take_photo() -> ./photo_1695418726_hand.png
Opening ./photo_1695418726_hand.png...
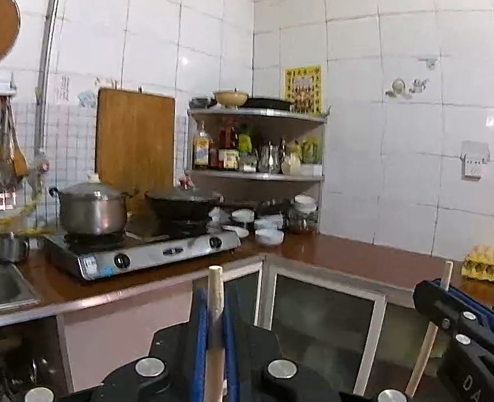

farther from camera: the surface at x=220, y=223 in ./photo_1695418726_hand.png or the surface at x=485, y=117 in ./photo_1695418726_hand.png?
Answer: the surface at x=220, y=223 in ./photo_1695418726_hand.png
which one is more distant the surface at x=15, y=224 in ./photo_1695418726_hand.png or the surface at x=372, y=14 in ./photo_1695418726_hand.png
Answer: the surface at x=372, y=14 in ./photo_1695418726_hand.png
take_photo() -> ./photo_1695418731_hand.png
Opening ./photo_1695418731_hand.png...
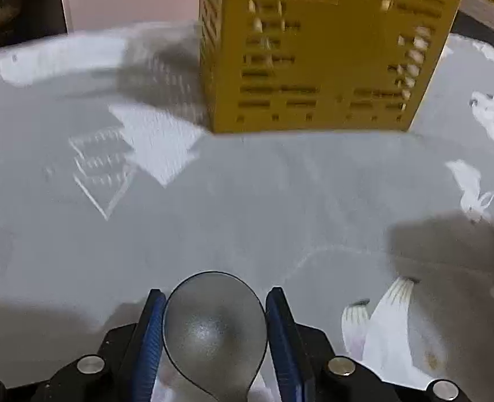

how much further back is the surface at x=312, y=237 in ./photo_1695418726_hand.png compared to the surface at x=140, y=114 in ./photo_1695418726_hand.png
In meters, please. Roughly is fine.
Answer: about 0.3 meters
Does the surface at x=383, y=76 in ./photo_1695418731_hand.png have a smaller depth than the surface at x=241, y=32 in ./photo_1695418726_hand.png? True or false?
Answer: true
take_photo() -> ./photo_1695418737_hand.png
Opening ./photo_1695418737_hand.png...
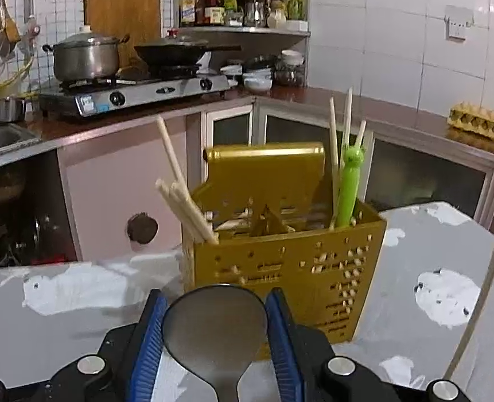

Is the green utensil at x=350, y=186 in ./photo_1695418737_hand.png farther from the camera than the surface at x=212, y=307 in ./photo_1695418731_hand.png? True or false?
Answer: true
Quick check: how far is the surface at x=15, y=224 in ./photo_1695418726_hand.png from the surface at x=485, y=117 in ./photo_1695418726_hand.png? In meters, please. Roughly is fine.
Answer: about 2.1 meters
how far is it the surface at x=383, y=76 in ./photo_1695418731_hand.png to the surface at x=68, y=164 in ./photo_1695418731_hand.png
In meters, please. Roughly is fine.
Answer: about 0.2 meters
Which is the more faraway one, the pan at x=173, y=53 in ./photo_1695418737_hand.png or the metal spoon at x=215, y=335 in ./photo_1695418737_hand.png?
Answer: the pan
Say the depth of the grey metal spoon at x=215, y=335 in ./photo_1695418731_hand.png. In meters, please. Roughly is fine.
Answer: about 0.1 meters
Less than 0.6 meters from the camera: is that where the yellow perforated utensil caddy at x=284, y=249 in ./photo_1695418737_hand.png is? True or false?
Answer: true
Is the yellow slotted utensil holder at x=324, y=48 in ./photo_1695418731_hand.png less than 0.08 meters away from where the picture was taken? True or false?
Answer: false
